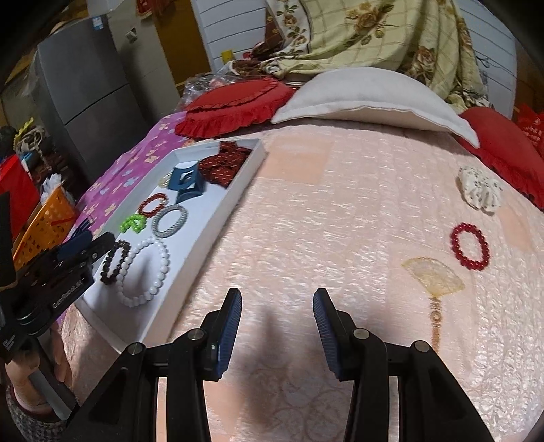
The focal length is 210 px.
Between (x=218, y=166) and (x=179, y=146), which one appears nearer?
(x=218, y=166)

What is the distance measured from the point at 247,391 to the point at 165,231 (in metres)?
0.214

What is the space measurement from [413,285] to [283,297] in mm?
123

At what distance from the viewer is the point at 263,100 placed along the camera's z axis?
15.29 inches

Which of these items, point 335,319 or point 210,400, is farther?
point 210,400

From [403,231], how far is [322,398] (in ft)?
0.595

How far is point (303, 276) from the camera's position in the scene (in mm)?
189

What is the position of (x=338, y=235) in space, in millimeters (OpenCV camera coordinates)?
(67, -6, 210)

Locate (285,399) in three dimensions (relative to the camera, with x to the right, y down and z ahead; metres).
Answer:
(0.009, 0.119, 0.125)

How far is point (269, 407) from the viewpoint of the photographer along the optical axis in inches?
4.82

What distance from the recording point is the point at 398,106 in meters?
0.268

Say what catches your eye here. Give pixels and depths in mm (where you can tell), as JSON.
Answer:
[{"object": "fan-shaped trinket", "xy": [434, 275], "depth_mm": 159}, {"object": "white scrunchie", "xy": [479, 190]}, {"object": "dark red bracelet", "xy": [471, 245]}]

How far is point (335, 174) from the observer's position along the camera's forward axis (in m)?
0.272

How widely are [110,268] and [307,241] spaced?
0.915ft

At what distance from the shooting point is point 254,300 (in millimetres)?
182

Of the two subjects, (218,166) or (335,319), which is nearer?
(335,319)

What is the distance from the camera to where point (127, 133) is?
1.028 metres

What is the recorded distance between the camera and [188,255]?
0.187 meters
